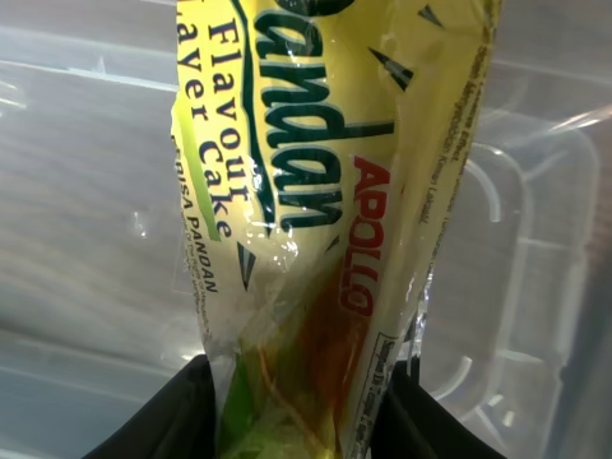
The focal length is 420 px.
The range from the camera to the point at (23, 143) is 17cm.
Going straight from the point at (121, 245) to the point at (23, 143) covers 6cm.
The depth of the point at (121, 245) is 17cm.
